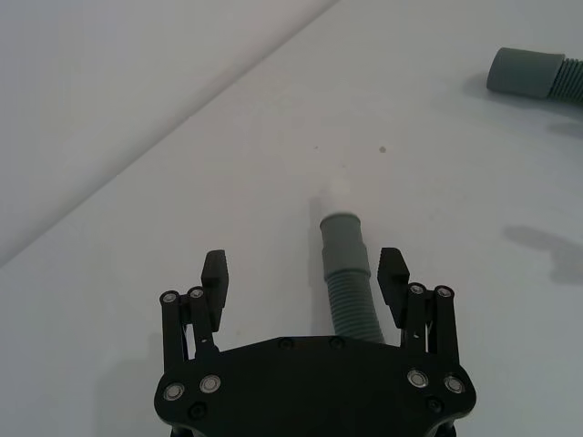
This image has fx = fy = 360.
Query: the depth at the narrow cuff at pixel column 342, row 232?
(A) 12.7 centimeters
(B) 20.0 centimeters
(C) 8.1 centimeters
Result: B
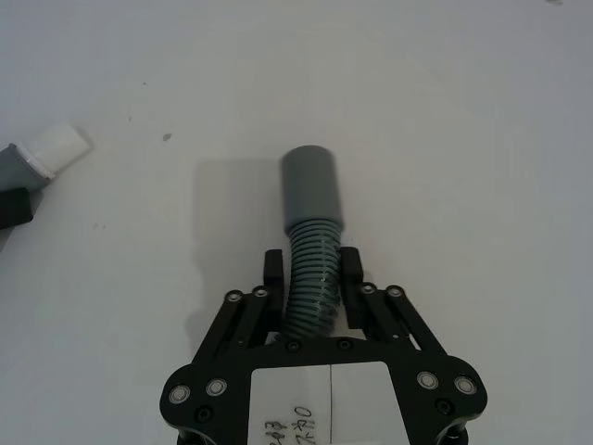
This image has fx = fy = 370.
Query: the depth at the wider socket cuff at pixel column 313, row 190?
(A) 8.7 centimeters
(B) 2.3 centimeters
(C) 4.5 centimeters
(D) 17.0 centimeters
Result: D
